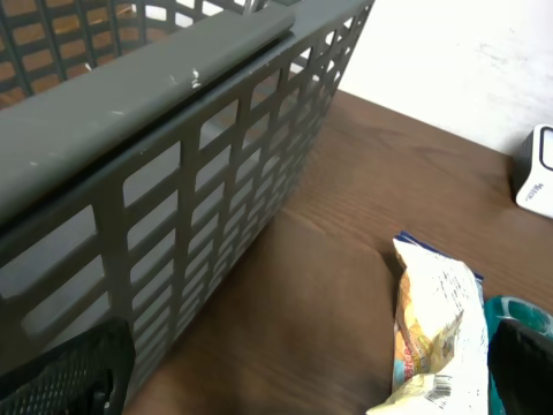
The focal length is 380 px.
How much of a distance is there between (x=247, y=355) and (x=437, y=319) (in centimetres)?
16.4

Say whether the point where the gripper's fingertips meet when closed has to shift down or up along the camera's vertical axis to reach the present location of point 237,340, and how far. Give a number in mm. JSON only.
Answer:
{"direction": "down", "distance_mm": 77}

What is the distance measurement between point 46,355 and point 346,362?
11.24 inches

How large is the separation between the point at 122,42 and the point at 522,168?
0.561 meters

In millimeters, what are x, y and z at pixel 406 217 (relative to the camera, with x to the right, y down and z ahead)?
(164, 12, 459)

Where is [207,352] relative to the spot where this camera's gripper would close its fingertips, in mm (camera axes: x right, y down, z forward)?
(-62, 82, 209)

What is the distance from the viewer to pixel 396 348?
1.101 feet

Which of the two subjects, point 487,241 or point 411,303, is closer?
point 411,303

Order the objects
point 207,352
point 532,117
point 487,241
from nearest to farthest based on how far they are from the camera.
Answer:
point 207,352 < point 487,241 < point 532,117

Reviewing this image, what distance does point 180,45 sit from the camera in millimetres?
88

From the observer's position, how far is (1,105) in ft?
1.076

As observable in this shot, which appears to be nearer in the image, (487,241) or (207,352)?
(207,352)

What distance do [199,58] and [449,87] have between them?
1.991 ft

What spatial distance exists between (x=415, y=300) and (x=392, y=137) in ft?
1.060

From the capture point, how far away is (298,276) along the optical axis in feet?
1.212

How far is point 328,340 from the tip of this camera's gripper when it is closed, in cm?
25.2

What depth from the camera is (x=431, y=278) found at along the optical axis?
1.067 ft

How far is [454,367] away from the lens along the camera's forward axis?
0.259m

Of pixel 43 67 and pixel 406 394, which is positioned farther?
pixel 43 67

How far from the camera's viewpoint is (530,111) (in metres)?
0.567

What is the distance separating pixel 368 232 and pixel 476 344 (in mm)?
176

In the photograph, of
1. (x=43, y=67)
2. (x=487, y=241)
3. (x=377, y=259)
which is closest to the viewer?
(x=43, y=67)

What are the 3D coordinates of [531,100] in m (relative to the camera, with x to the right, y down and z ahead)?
(0.406, -0.170, 0.557)

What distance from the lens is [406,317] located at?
1.103 feet

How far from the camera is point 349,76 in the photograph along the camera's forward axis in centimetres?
63.8

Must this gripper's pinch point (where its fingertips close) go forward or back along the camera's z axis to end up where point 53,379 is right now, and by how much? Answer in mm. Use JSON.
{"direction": "back", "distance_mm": 24}

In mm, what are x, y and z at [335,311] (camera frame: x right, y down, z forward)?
(57, 98, 350)
